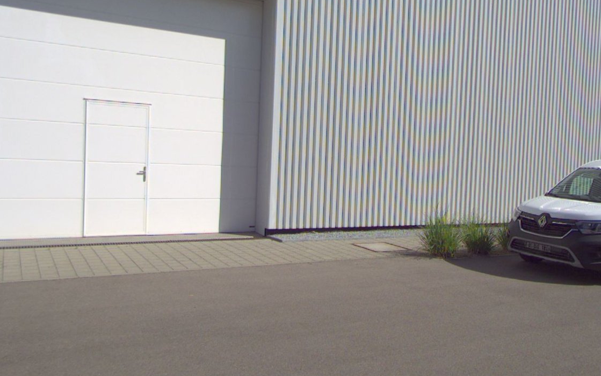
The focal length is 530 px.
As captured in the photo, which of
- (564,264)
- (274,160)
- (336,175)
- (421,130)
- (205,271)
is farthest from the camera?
(421,130)

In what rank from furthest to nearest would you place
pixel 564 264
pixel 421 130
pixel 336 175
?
pixel 421 130
pixel 336 175
pixel 564 264

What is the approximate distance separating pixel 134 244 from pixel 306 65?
454 centimetres

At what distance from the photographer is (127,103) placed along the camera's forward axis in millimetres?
9238

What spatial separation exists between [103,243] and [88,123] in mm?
1948

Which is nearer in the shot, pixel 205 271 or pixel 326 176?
pixel 205 271

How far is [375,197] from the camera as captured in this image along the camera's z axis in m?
11.2

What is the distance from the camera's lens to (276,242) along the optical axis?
358 inches

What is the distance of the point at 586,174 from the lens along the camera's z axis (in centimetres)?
886

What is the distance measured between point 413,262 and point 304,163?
319 centimetres

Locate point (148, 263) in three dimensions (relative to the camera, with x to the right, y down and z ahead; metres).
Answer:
(-2.09, 0.98, 7.26)

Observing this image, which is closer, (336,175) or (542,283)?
(542,283)

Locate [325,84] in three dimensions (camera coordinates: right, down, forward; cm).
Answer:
(50, -197, 1043)

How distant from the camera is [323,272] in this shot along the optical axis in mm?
7204

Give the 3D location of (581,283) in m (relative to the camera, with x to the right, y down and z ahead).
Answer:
(3.90, 1.26, 7.32)

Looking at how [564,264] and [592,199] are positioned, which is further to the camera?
[564,264]

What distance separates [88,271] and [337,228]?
5.53 m

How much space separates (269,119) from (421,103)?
380 cm

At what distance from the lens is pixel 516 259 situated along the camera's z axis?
8.76 m

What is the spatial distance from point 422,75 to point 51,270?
835cm

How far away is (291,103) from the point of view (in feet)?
33.3

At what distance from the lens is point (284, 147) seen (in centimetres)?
1009

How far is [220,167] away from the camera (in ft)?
33.4
